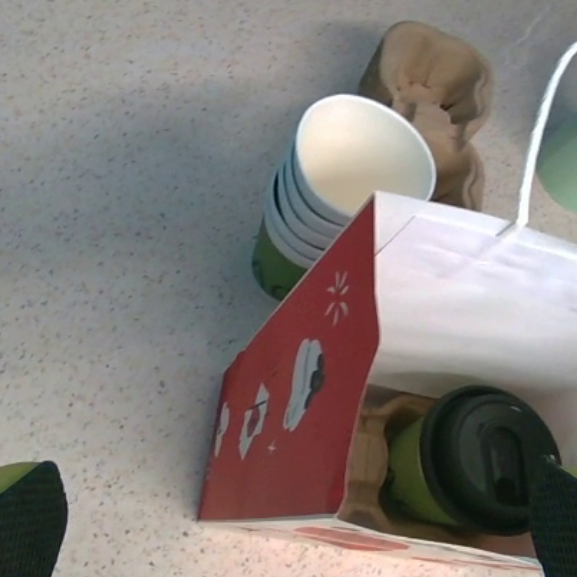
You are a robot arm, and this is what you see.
### Sorting the black lid and the brown pulp carrier by pixel x in ascending order, which comes first, the brown pulp carrier or the black lid?
Options: the black lid | the brown pulp carrier
the brown pulp carrier

### If the robot's rightward approach in the camera view was meant to end in line with the brown pulp carrier, which error did it make, stopped short or overshot?
Options: stopped short | overshot
stopped short

### To slide the black lid toward the centre of the photo, which side of it should you push on, right or left?
Options: right | left
right

